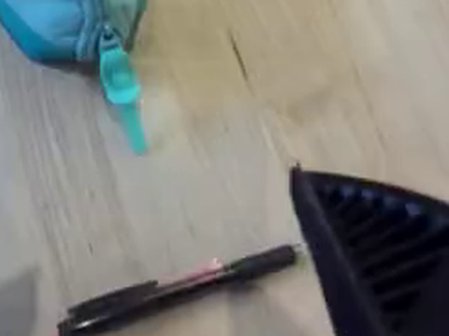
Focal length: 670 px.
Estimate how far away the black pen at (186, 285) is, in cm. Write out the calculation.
Actual size ≈ 12.8 cm
Edges: (59, 328), (297, 249)
Size in the image = √((297 − 59)² + (328 − 249)²) = 251 px
Depth = focal length × actual size / size in the image = 670 × 12.8 / 251 = 34.2 cm
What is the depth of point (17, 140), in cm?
35.7
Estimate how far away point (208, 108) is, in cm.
37.5
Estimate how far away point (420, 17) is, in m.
0.410
